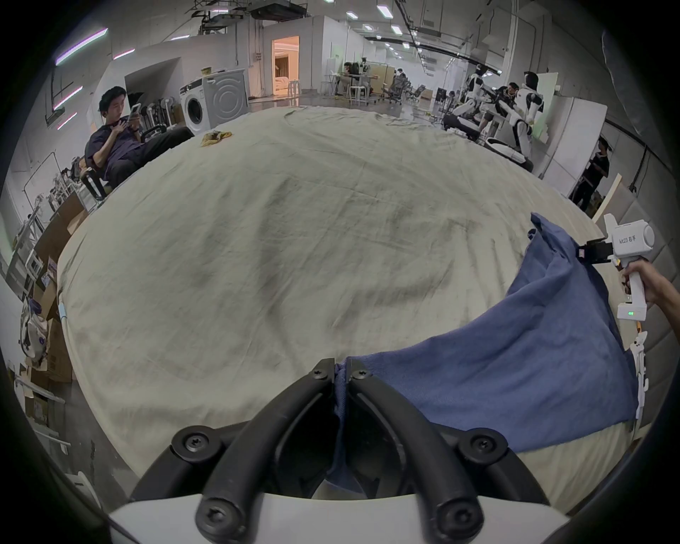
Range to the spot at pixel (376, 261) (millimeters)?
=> approx. 183 millimeters
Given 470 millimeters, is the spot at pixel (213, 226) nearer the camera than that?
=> yep
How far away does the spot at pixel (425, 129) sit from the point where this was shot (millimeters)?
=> approx. 581 millimeters
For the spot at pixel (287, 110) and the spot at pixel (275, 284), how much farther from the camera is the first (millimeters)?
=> approx. 503 millimeters
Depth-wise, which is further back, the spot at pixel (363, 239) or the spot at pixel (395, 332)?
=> the spot at pixel (363, 239)
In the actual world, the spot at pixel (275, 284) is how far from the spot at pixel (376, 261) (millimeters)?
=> approx. 92 millimeters
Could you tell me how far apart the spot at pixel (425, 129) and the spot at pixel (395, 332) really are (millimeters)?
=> approx. 771 millimeters
